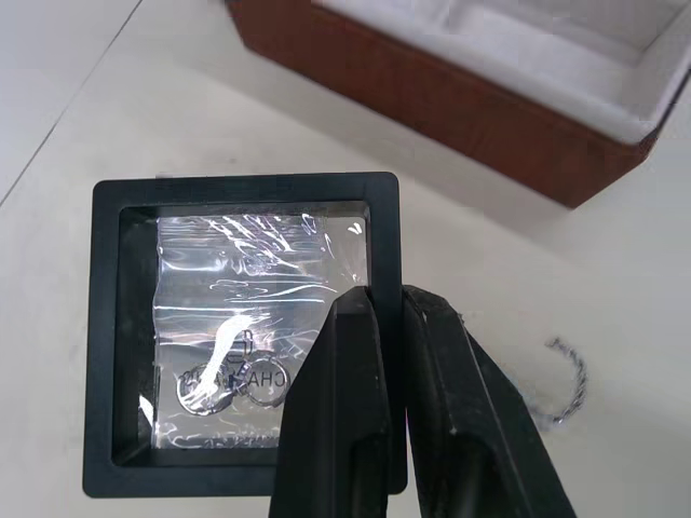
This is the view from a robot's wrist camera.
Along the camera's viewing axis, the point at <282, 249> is 10 cm out.
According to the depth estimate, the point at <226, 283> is 10 cm from the camera.
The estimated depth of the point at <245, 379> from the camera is 10 cm.
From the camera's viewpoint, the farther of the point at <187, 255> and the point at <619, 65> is the point at <619, 65>.
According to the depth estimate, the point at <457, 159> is 19 cm from the camera.
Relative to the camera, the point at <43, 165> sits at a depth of 21 cm.
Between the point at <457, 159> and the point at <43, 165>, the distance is 20 cm.
